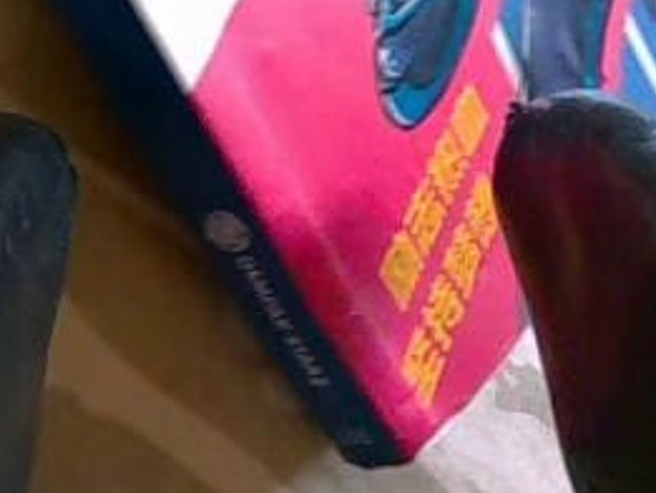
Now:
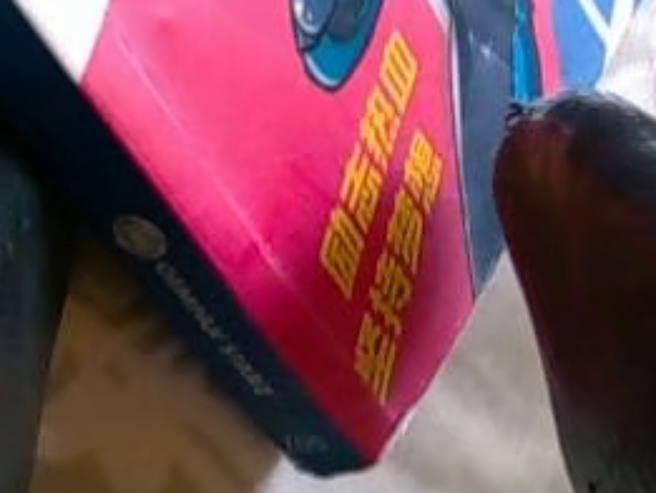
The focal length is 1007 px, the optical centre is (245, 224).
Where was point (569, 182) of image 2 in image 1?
on the gripper
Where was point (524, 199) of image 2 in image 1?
on the gripper
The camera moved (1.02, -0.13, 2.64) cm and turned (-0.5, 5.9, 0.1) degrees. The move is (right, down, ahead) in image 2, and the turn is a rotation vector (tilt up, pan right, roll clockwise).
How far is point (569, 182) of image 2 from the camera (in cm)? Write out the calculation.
Match in image 1: it moves with the camera, so can't triangulate
Depth ≈ 8.5 cm
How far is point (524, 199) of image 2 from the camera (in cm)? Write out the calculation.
Match in image 1: it moves with the camera, so can't triangulate
Depth ≈ 9.5 cm
